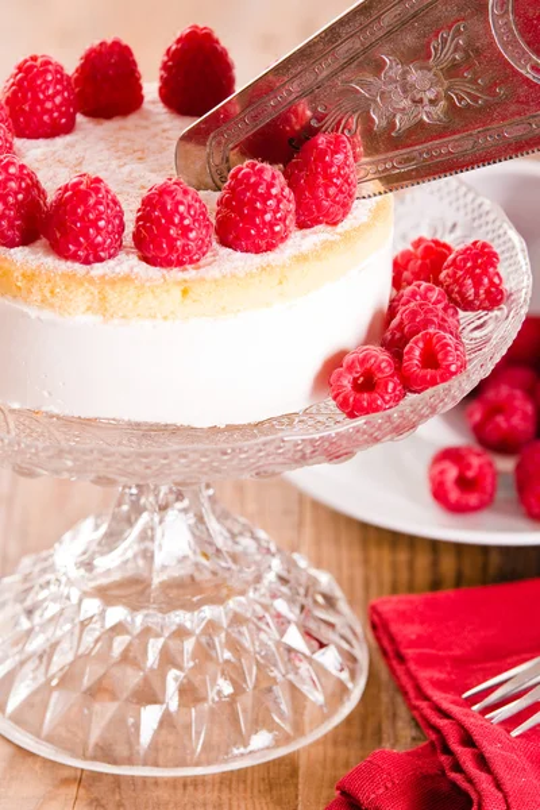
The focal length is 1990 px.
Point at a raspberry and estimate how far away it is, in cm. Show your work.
Position in the image: (323, 180)
Endpoints: (316, 224), (330, 132)
Size in the image = sqrt((330 - 316)**2 + (224 - 132)**2) = 93 px
True size ~ 2.3 cm
Depth = focal length * true size / size in the image = 1990 * 2.3 / 93 = 49.2 cm
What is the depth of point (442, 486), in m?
0.620
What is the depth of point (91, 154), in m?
0.528
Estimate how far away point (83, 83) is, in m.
0.552
